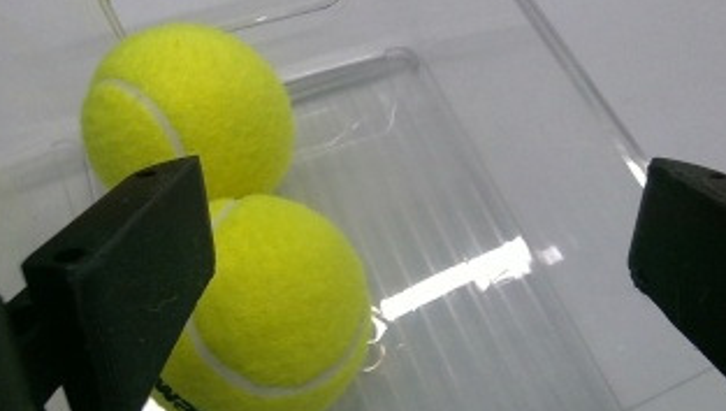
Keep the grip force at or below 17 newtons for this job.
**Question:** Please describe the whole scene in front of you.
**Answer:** Two bright yellow-green tennis balls sit close together on the left side of a transparent container with a ribbed bottom. Black gripper fingers come in from the left and right, and the left one partly covers the balls. The surface around the container is pale grey, and light reflects brightly off the plastic.

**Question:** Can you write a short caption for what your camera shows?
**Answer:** Two yellow-green tennis balls rest in a clear container, seen between black gripper fingers.

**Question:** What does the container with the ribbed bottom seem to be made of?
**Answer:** It seems to be made of clear, see-through plastic.

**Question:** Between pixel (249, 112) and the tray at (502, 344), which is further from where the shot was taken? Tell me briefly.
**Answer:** That would be the tray at (502, 344).

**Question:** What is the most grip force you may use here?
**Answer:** 17 newtons

